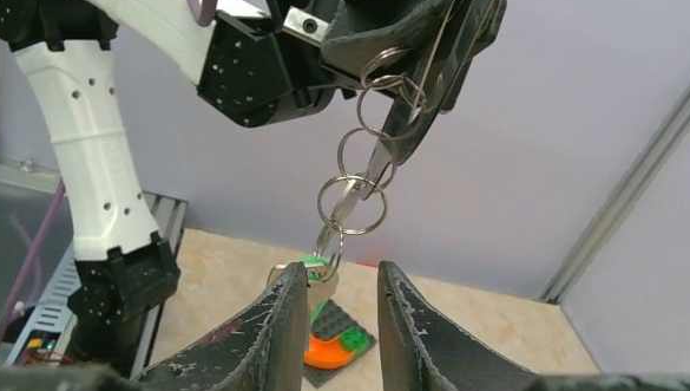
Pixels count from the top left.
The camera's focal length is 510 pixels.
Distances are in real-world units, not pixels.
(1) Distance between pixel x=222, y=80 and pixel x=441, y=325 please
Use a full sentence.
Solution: The real-world distance between pixel x=222, y=80 and pixel x=441, y=325 is approximately 10.7 inches.
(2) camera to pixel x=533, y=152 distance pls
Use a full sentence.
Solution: Pixel x=533, y=152 appears at a camera distance of 33.4 inches.
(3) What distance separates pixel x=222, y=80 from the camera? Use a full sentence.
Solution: Judging by eye, pixel x=222, y=80 is 13.1 inches from the camera.
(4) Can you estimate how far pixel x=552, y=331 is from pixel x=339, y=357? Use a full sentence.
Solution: Pixel x=552, y=331 lies at a distance from pixel x=339, y=357 of about 17.9 inches.
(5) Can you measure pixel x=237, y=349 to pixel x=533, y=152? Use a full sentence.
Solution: The 3D distance between pixel x=237, y=349 and pixel x=533, y=152 comes to 33.1 inches.
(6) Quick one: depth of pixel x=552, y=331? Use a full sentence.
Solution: The depth of pixel x=552, y=331 is 35.1 inches.
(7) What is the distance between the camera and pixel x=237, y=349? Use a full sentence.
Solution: The photo places pixel x=237, y=349 at a depth of 3.3 inches.
